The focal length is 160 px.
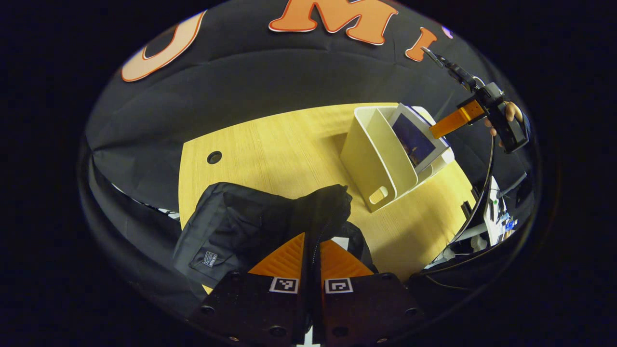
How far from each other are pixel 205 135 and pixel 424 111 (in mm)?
829

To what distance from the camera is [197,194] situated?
38.2 centimetres

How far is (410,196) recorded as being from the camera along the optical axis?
0.43 m

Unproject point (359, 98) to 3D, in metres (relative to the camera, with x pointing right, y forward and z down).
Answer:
(0.231, 0.584, -0.402)

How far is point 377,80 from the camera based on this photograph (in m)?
0.47

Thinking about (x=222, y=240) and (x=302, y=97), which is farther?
(x=302, y=97)

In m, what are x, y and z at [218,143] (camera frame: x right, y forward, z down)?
(-0.330, 0.485, -0.136)

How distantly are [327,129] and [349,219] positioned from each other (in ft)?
1.20

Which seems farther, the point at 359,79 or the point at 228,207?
the point at 359,79

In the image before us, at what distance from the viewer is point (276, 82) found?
0.40 metres

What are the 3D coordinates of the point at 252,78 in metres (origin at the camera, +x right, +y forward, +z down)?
(-0.163, 0.347, -0.328)

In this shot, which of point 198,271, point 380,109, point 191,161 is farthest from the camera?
point 191,161

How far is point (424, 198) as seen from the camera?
16.81 inches

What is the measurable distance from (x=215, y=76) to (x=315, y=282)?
50.9cm

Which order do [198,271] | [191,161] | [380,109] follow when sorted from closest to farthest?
[198,271] → [380,109] → [191,161]

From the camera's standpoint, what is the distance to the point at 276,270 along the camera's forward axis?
0.265 ft

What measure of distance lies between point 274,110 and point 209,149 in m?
0.30

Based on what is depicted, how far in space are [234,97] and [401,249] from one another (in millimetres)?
734

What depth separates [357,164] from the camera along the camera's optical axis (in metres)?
0.39

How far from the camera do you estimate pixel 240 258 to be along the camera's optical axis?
0.921ft

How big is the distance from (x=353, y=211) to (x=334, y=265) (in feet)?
1.07

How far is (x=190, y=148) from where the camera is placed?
465 millimetres

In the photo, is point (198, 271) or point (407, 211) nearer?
point (198, 271)
